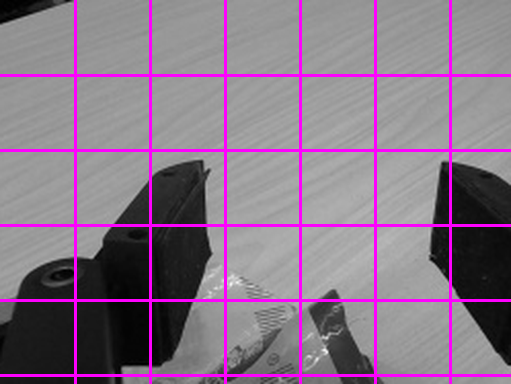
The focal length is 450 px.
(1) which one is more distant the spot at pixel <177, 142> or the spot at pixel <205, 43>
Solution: the spot at pixel <205, 43>
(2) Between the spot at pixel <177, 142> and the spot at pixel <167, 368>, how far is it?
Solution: roughly 16.6 centimeters
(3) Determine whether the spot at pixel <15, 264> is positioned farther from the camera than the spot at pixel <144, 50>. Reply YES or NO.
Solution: NO
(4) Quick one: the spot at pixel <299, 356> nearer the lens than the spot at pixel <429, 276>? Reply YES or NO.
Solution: YES
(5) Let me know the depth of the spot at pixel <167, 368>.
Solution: roughly 14.1 centimeters
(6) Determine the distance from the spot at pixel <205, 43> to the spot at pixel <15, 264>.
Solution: roughly 21.5 centimeters
